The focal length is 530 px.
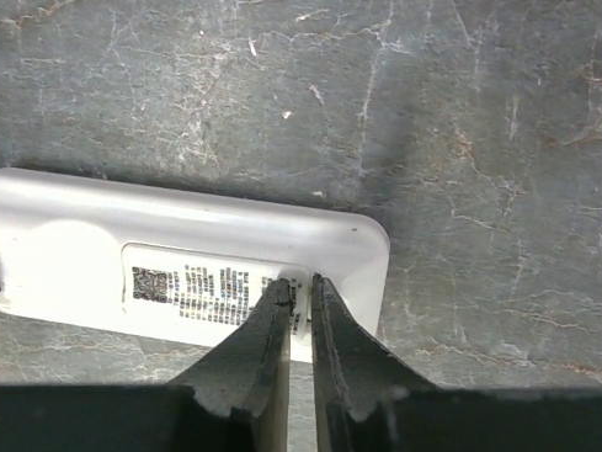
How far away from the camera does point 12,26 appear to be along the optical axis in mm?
161

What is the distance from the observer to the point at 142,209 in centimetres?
15.7

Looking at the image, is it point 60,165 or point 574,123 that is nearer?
point 574,123

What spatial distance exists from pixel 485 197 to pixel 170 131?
99 millimetres

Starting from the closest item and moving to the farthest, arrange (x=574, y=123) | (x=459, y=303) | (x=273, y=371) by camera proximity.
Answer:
(x=273, y=371)
(x=574, y=123)
(x=459, y=303)

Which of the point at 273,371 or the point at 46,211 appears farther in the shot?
the point at 46,211

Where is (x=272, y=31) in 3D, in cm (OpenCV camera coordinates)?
(-0.8, -5.6, 15.2)

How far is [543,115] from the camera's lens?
5.93 inches

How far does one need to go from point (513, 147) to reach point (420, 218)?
0.034 meters

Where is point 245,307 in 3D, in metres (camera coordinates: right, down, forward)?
(-0.016, 0.024, 0.157)

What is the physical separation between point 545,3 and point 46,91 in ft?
0.488

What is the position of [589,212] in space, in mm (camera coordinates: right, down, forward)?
(86, -4, 158)

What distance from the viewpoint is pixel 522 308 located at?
0.560ft

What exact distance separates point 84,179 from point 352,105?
0.087 metres

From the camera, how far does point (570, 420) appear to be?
0.105 feet

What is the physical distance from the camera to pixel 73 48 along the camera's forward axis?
161 mm

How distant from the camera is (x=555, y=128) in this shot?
5.96 inches

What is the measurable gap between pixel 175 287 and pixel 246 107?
0.058 meters

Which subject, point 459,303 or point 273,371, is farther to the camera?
point 459,303

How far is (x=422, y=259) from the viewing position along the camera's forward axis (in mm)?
169

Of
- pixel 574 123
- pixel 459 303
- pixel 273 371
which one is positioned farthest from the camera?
pixel 459 303

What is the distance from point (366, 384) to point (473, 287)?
105mm

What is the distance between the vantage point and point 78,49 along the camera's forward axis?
0.528ft
